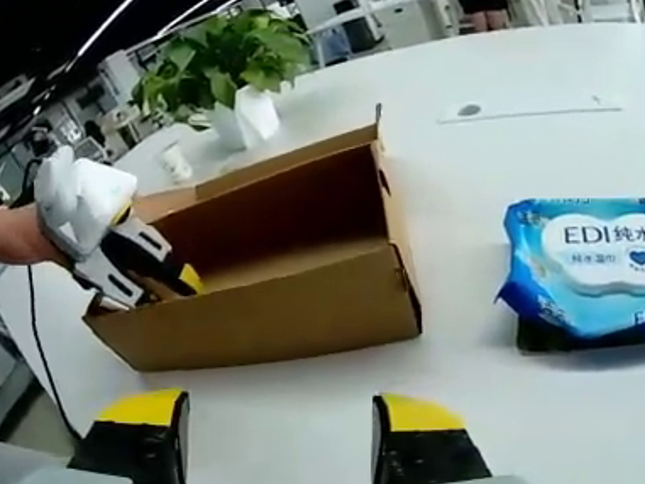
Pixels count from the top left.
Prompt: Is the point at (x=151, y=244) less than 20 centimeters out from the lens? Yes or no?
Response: No

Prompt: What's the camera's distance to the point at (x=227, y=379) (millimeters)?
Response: The camera is 284 millimeters from the point at (x=227, y=379).

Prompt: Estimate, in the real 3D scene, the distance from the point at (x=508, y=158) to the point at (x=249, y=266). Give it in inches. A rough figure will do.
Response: Somewhere around 13 inches.

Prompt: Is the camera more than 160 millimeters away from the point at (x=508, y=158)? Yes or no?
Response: Yes

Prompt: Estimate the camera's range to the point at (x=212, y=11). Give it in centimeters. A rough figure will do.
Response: Approximately 482 centimeters.

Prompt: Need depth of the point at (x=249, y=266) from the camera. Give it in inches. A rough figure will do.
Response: Approximately 16 inches.

